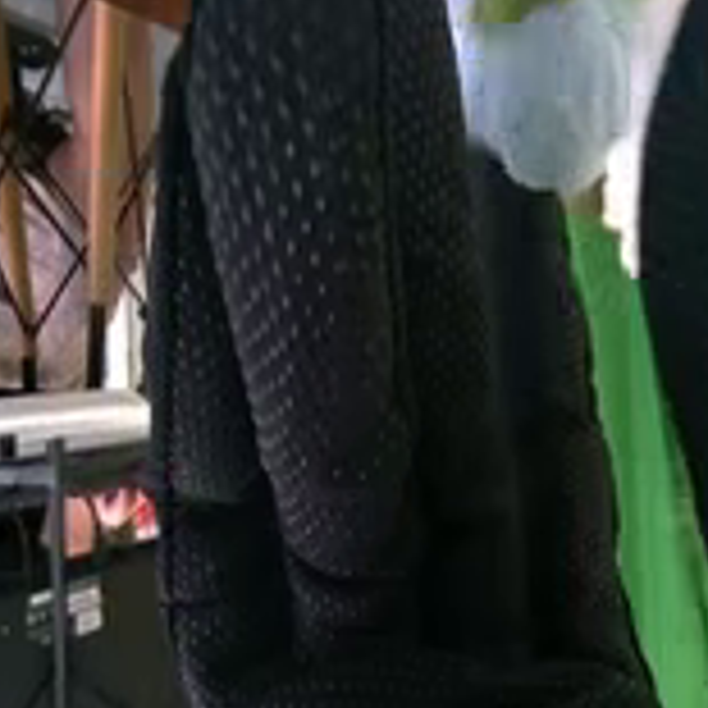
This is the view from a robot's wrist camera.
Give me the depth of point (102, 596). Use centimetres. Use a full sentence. From where the picture was taken, point (102, 596) is about 73.0 cm away.
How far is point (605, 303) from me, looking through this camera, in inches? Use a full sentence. The range from the camera to point (605, 303) is 48.4 in.
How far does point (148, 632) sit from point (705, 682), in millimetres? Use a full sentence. Point (705, 682) and point (148, 632) sit about 1113 mm from each other.
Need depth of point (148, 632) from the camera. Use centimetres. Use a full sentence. In this image, the depth of point (148, 632) is roughly 75.3 cm.
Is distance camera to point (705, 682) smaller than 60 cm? no
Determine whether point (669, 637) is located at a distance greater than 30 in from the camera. yes
